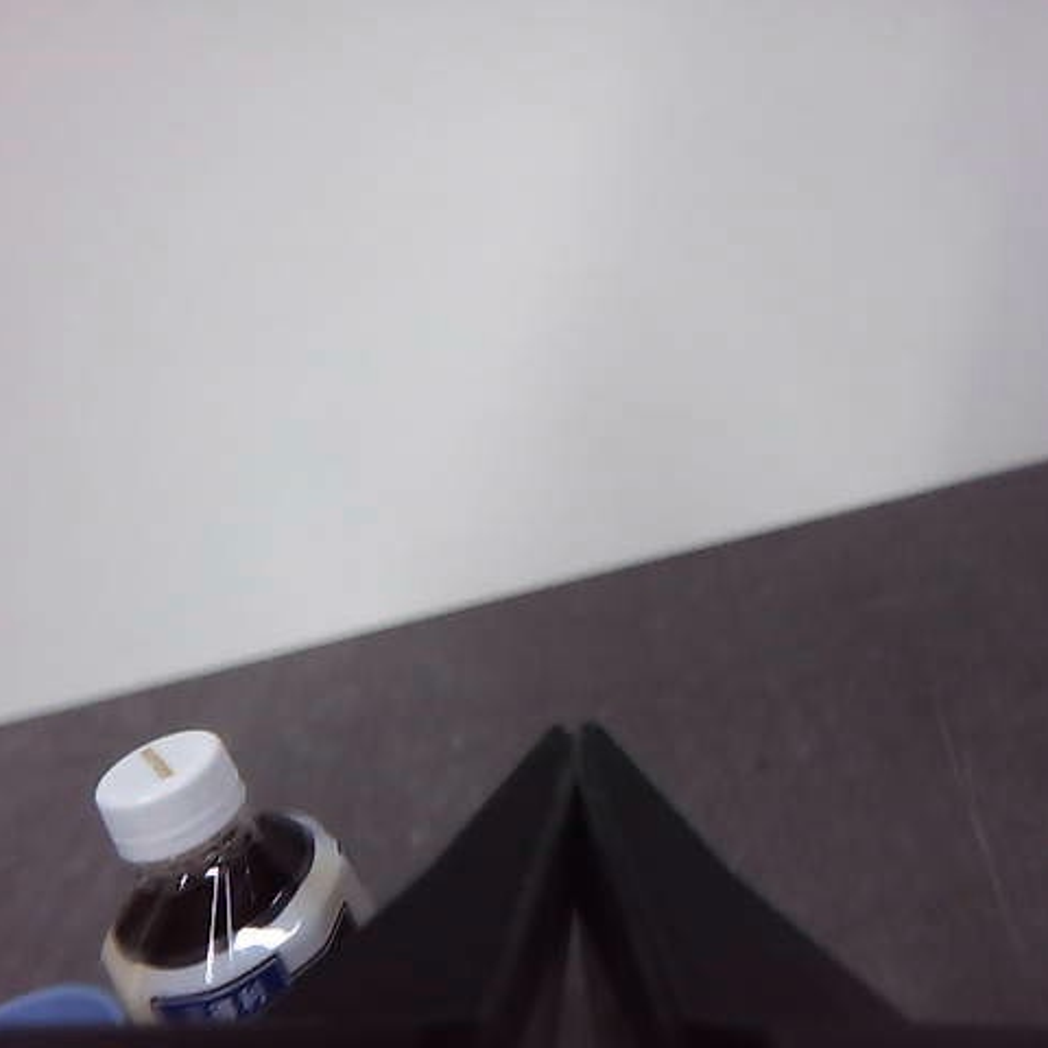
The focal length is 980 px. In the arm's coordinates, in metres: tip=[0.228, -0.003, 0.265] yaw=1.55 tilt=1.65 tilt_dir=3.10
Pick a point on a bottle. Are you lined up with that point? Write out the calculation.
Bottle: at (243, 896)
Where the gripper would land if lowered straight down: below the image
Error right in the image: about -0.105 m
Error up in the image: about 0.097 m
Image right, in the arm's axes = (cos(yaw), sin(yaw)) = (cos(1.55), sin(1.55)) = (0.021, 1.000)
Image up, in the arm's axes = (-sin(yaw), cos(yaw)) = (-1.000, 0.021)
Move = error right * image right + error up * image up = -0.105 * (0.021, 1.000) + 0.097 * (-1.000, 0.021) = (-0.099, -0.103) m
Goal = tip + move = (0.228, -0.003) + (-0.099, -0.103) = (0.129, -0.106) m
Length of the move = sqrt((-0.099)^2 + (-0.103)^2) = 0.143 m
Lined up (within 0.02 m)? 0.143 >= 0.02, so no
